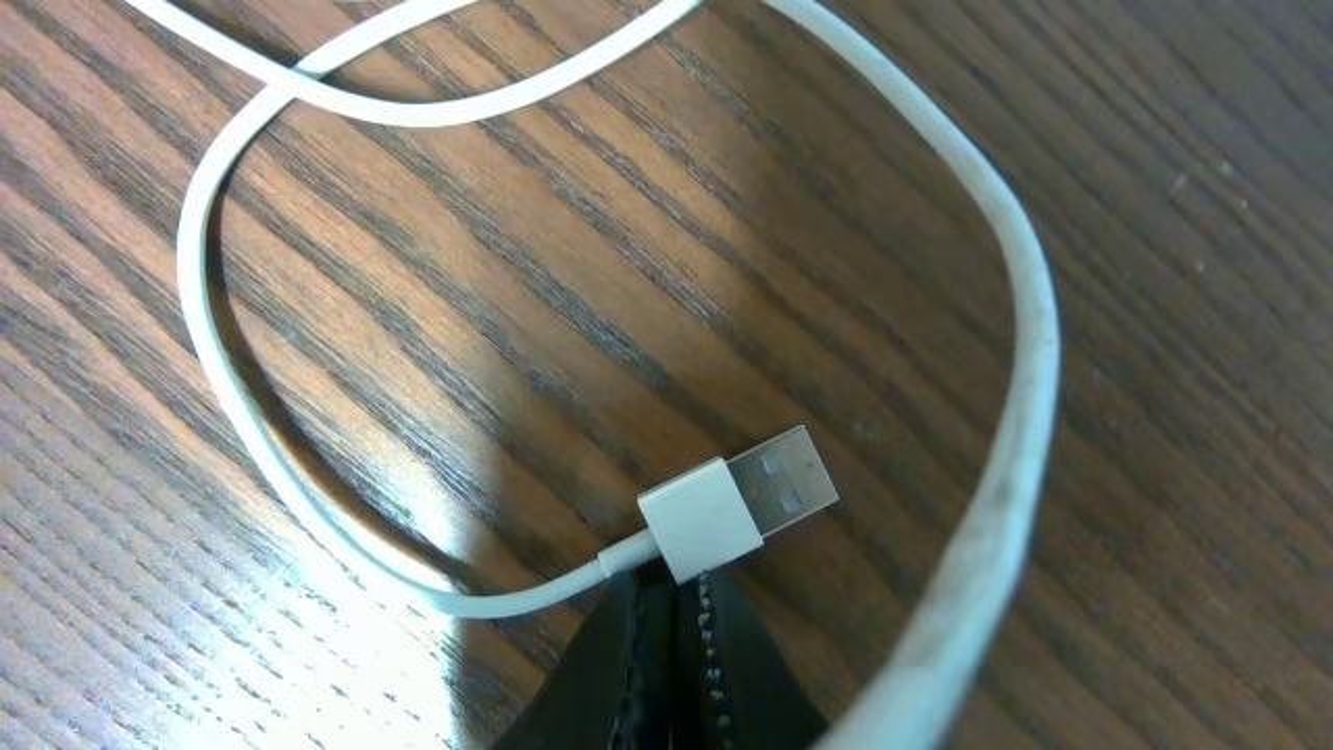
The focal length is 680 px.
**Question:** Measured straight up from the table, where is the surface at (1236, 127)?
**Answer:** 0 in

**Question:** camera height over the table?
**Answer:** 4 in

